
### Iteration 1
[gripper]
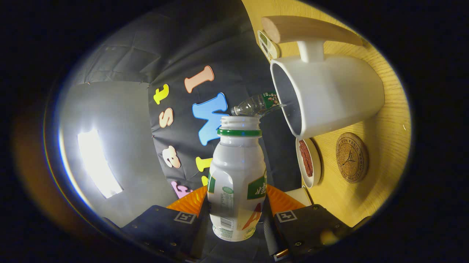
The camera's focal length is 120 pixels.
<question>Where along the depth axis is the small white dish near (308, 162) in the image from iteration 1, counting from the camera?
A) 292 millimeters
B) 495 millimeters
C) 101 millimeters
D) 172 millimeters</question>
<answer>A)</answer>
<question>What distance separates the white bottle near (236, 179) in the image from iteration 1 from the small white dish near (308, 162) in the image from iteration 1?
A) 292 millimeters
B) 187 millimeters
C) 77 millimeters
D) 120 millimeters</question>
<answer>A)</answer>

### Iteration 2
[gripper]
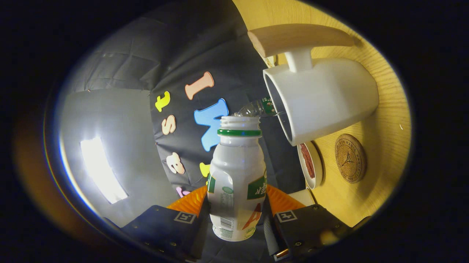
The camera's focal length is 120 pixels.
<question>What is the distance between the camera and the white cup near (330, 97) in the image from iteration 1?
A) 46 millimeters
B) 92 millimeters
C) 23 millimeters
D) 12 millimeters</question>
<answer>A)</answer>
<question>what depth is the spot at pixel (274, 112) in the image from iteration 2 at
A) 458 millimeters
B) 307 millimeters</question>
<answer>B)</answer>
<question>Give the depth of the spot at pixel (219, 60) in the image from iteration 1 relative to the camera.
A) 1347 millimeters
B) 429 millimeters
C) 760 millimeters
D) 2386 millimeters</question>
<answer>C)</answer>
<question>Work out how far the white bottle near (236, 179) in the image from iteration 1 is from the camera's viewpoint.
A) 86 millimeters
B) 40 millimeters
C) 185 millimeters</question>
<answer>A)</answer>
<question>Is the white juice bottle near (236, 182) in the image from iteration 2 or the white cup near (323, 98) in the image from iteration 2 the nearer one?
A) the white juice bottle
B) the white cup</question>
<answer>B)</answer>
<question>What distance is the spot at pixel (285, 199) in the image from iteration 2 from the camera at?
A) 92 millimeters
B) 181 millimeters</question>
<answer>A)</answer>
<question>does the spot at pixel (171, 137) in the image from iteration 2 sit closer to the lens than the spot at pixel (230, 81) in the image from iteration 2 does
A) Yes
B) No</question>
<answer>B)</answer>
